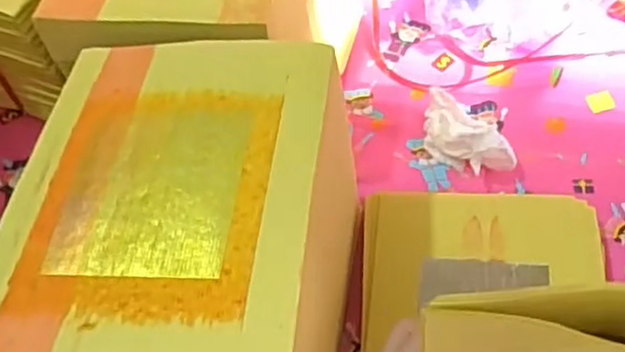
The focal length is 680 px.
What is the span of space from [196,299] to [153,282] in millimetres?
24

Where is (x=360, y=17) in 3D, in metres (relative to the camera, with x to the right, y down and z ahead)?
(0.048, -0.154, 0.671)

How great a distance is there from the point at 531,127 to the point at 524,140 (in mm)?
17

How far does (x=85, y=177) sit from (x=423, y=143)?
28.8 centimetres

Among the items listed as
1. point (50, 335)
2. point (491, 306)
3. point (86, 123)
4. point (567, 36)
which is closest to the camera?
point (491, 306)

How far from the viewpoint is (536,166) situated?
54.6cm

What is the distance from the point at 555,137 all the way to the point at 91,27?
37.0 centimetres

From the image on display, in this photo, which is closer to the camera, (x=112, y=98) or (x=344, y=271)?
(x=112, y=98)

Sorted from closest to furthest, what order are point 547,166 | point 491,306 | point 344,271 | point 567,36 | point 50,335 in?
point 491,306, point 50,335, point 344,271, point 547,166, point 567,36

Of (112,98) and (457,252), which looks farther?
(457,252)

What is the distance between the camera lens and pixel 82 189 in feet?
1.23

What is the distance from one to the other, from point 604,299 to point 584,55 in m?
0.40

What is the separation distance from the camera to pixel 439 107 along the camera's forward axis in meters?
0.56

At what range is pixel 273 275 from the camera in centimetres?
32.9

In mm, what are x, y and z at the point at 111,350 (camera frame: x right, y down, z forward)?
(-91, 80, 318)

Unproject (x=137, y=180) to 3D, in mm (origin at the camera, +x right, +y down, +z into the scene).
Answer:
(-92, 3, 373)

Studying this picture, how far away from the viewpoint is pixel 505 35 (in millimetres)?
615

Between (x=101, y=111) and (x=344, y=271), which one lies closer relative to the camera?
(x=101, y=111)

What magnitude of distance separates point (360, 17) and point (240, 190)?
360 millimetres

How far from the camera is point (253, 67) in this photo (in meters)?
0.42

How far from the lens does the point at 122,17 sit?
1.527 ft

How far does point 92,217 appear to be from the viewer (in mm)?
363

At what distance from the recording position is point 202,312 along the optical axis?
324mm
